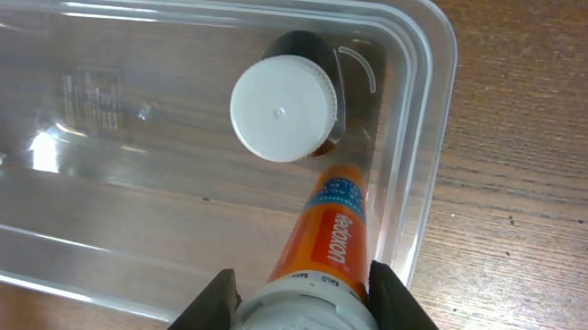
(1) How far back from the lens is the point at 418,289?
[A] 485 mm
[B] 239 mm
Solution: [B]
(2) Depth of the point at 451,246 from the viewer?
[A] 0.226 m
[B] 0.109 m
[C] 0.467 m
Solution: [A]
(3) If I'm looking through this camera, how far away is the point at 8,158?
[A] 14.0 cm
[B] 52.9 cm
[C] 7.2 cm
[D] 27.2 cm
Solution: [D]
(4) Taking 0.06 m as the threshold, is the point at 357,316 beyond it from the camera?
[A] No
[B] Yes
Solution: [B]
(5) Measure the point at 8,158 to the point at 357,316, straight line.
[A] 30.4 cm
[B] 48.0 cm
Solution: [A]
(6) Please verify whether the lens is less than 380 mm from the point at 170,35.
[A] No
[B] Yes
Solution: [B]
